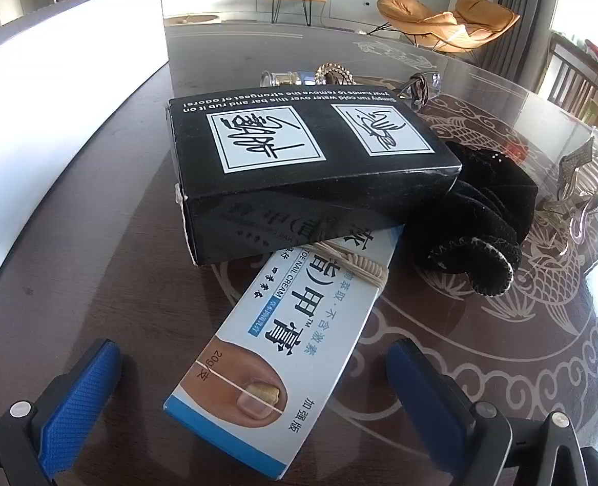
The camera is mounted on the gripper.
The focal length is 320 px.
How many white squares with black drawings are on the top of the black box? There are two white squares with black drawings on top of the black box.
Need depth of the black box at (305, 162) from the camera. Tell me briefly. Looks like 0.105 m.
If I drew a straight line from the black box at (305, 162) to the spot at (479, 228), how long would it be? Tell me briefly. Just about 0.078 m.
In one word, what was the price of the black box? Unknown
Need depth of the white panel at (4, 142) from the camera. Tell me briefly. The white panel at (4, 142) sits about 0.090 m away.
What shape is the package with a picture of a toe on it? It is a long rectangular box.
